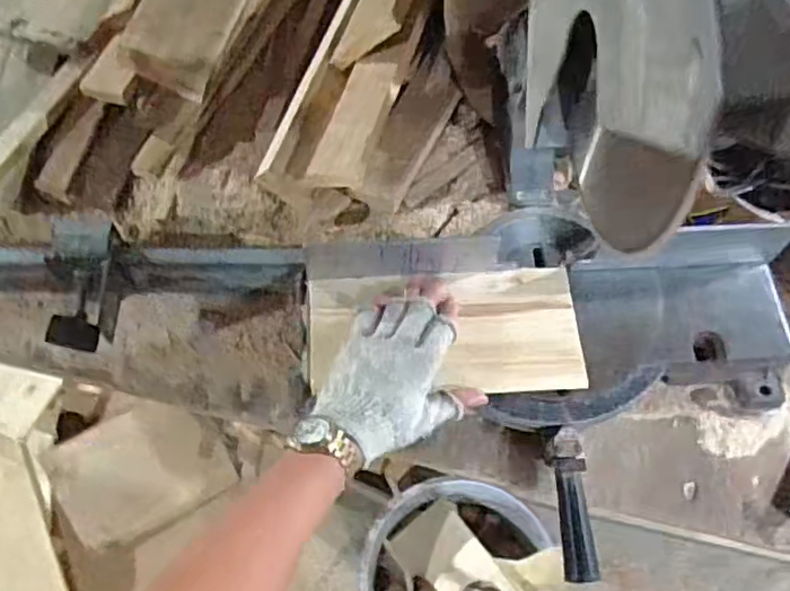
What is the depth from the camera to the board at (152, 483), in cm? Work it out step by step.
Opposite edges: (59, 520), (222, 437)
Actual size across the view ≈ 35.3 cm
Size in pixels = √((222 - 59)² + (520 - 437)²) = 183 px
Focal length ≈ 690 px
Depth = focal length · actual size / size in pixels = 690 · 35.3 / 183 = 133.1 cm
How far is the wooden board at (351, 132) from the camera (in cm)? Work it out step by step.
Opposite edges: (380, 62), (328, 187)
Actual size across the view ≈ 12.5 cm
Size in pixels = √((380 - 328)² + (187 - 62)²) = 135 px
Depth = focal length · actual size / size in pixels = 690 · 12.5 / 135 = 63.9 cm
